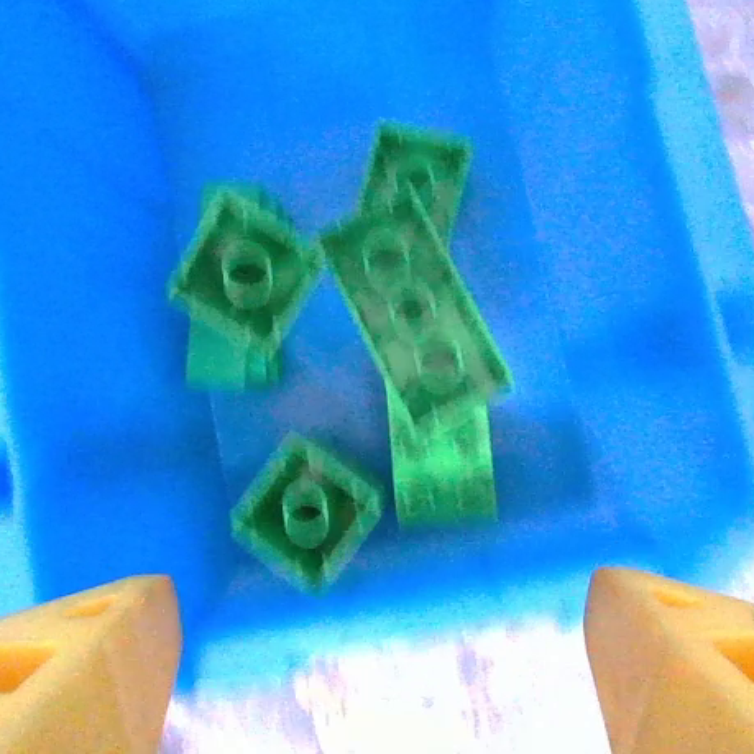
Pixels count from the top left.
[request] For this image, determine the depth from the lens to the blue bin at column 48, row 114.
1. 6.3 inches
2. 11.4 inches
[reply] 1
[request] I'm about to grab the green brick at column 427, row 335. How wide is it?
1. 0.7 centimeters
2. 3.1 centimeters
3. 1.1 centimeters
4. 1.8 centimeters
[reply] 2
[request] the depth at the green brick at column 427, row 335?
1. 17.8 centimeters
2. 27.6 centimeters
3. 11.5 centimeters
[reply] 1
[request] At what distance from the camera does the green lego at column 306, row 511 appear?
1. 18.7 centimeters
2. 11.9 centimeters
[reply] 1
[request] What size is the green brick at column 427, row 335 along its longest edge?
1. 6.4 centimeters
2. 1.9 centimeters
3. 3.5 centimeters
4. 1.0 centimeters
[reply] 1
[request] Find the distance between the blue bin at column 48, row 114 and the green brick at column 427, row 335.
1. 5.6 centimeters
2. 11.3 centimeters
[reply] 2
